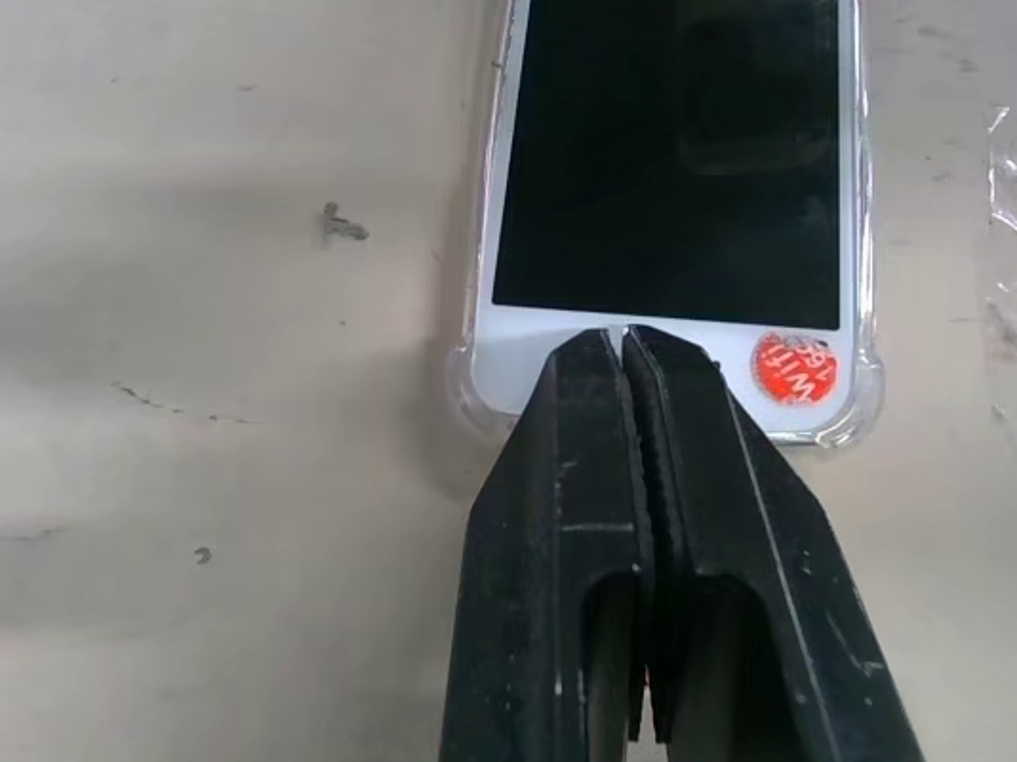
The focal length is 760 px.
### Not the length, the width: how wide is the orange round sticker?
Around 14 millimeters, I'd say.

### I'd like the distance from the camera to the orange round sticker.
About 111 millimeters from the camera.

